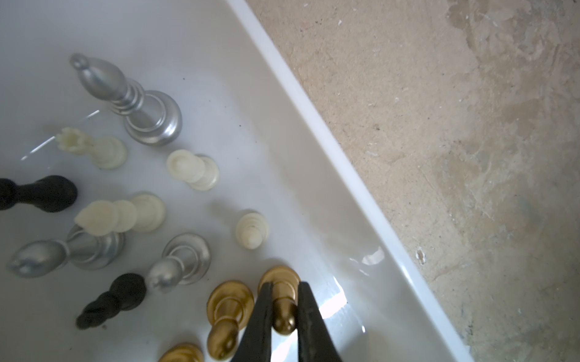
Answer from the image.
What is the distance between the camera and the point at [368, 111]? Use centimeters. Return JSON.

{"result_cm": 14.5}

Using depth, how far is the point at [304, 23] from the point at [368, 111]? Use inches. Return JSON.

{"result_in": 2.9}

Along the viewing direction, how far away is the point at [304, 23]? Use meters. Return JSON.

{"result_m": 0.144}

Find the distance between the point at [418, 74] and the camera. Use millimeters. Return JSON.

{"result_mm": 154}

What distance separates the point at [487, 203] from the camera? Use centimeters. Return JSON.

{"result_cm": 15.3}

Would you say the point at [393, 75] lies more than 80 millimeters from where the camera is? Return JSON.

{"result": true}

